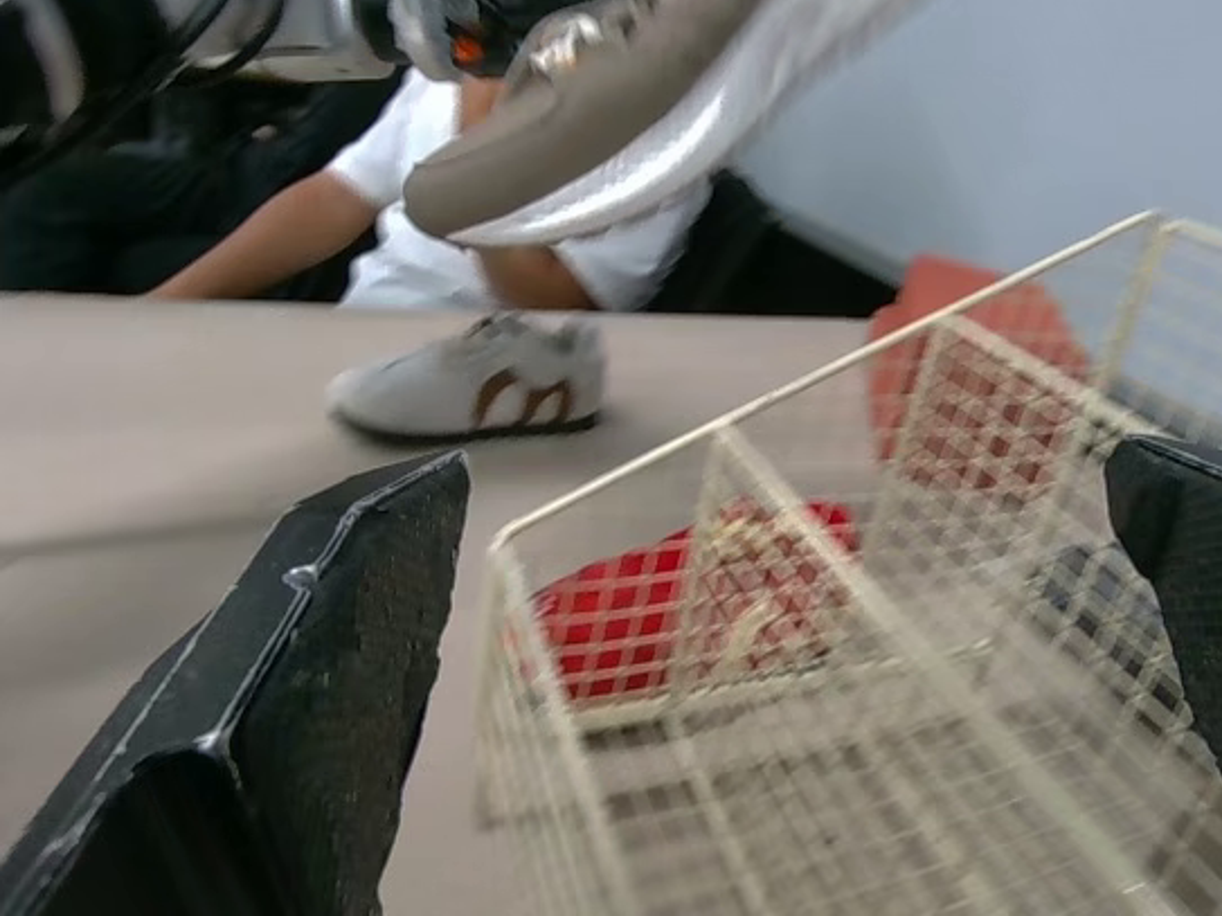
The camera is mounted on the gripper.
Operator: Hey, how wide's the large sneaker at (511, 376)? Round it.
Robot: ~0.06 meters.
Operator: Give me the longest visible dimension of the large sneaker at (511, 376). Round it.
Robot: ~0.15 meters.
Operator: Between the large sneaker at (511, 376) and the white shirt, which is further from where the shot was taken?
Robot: The white shirt.
